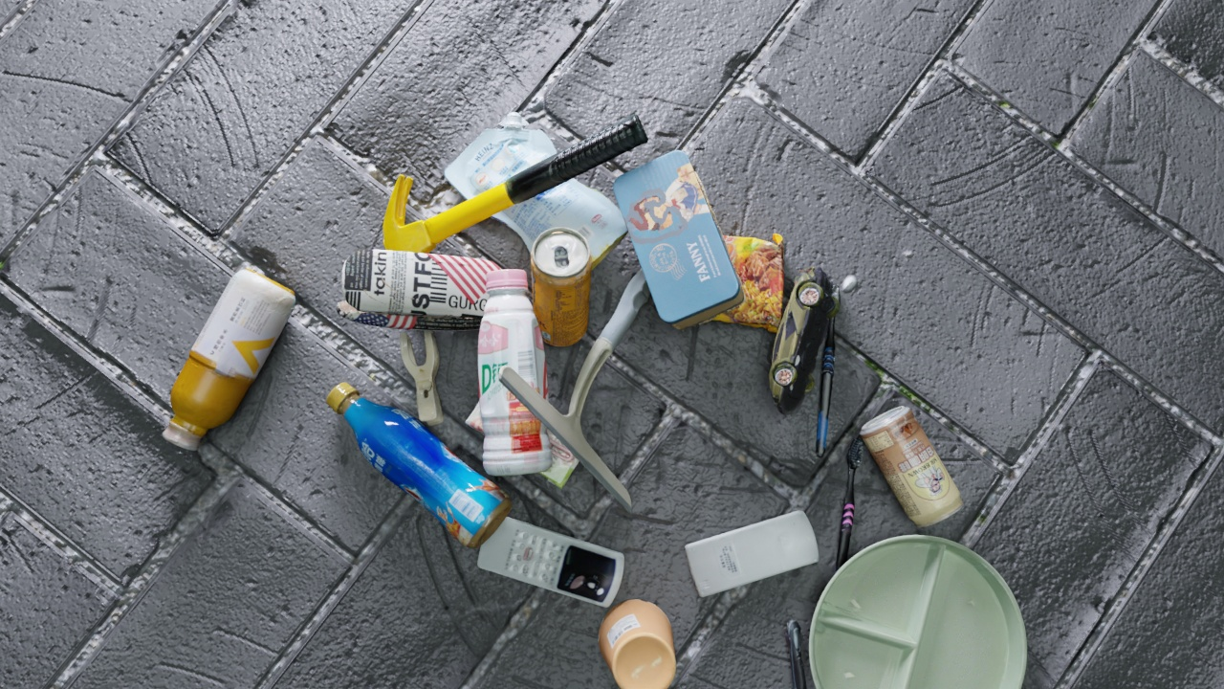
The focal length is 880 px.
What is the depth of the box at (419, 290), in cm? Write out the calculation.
Edges: (340, 282), (486, 297)
Actual size ≈ 14.8 cm
Apparent size = √((486 − 340)² + (297 − 282)²) = 147 px
Distance = focal length × actual size ÷ apparent size = 880 × 14.8 ÷ 147 = 88.6 cm
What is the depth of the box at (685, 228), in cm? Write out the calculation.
Edges: (648, 162), (708, 320)
Actual size ≈ 17.2 cm
Apparent size = √((708 − 648)² + (320 − 162)²) = 169 px
Distance = focal length × actual size ÷ apparent size = 880 × 17.2 ÷ 169 = 89.6 cm
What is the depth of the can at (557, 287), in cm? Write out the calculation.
Edges: (560, 228), (560, 346)
Actual size ≈ 11.9 cm
Apparent size = 346 − 228 = 118 px
Distance = focal length × actual size ÷ apparent size = 880 × 11.9 ÷ 118 = 88.7 cm
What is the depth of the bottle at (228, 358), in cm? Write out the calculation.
Edges: (271, 279), (176, 445)
Actual size ≈ 19.6 cm
Apparent size = √((271 − 176)² + (445 − 279)²) = 191 px
Distance = focal length × actual size ÷ apparent size = 880 × 19.6 ÷ 191 = 90.3 cm
